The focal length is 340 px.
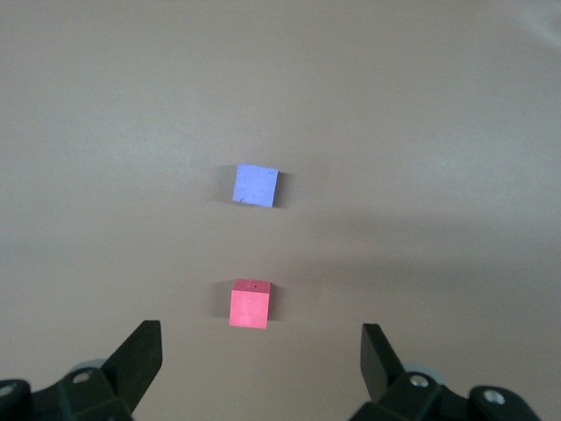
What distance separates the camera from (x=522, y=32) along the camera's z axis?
557 mm

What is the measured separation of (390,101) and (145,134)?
0.412 m

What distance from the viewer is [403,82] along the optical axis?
1.844 feet

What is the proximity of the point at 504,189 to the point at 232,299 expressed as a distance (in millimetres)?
497

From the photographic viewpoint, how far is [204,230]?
583mm

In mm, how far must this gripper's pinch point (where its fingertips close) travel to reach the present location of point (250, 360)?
488

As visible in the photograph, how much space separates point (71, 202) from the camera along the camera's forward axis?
575 mm

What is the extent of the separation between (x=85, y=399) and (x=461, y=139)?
2.048ft

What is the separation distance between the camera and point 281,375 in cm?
61.1

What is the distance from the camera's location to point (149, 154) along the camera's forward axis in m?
0.568

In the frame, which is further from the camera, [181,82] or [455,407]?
[181,82]

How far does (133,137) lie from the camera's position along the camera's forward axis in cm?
56.5

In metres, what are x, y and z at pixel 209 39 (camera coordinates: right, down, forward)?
(-0.120, -0.286, 0.551)

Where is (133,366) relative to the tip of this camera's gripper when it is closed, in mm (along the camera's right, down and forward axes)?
(-44, -7, -42)

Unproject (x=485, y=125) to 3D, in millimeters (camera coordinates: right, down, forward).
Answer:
(342, -150, 571)

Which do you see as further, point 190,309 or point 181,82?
point 190,309

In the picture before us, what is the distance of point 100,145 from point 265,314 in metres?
0.391

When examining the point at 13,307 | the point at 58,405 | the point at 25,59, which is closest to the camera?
the point at 58,405

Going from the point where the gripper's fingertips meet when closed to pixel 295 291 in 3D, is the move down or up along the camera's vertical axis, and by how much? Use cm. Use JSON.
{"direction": "down", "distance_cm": 7.3}

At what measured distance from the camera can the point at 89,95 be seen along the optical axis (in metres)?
0.557

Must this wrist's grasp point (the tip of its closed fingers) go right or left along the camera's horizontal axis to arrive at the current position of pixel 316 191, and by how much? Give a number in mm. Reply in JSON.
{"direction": "right", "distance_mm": 67}

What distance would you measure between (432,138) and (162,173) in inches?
18.11

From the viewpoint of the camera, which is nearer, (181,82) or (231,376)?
(181,82)

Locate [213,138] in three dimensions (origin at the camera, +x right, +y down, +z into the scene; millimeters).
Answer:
(-117, -127, 567)

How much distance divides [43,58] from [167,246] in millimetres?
368

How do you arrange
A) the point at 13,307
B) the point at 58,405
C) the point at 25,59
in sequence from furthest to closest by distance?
the point at 13,307 → the point at 25,59 → the point at 58,405

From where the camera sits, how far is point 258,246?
0.587 m
